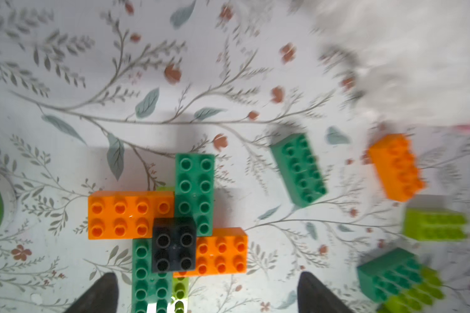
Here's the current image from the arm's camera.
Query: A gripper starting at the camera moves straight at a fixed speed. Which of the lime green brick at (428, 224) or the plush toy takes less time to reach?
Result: the plush toy
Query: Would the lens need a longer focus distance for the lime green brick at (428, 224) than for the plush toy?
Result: yes
